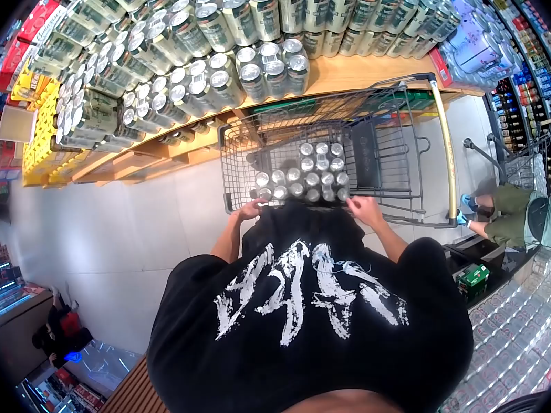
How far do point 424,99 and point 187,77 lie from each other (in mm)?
1029

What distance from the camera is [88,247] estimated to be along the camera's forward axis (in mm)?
2121

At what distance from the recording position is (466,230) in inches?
49.57

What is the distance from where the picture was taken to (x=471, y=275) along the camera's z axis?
2.721 ft

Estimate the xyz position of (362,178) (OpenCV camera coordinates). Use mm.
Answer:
(361, -115, 821)

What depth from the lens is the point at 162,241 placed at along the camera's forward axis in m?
1.453

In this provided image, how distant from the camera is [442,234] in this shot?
4.403 ft

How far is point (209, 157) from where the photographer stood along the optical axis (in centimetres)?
131.5

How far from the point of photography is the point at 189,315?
0.233m

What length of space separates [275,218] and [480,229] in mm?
1455

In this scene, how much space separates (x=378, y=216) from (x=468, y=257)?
3.981ft

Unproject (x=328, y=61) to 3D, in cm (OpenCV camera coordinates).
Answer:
(18.2, -51.3, 60.1)

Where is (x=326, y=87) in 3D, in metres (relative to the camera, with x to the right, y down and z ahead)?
(0.170, -0.399, 0.615)

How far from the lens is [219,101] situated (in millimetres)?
565

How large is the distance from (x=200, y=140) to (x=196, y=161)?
35.4 cm

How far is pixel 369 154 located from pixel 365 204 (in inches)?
10.22

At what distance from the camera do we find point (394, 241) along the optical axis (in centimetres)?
52.1
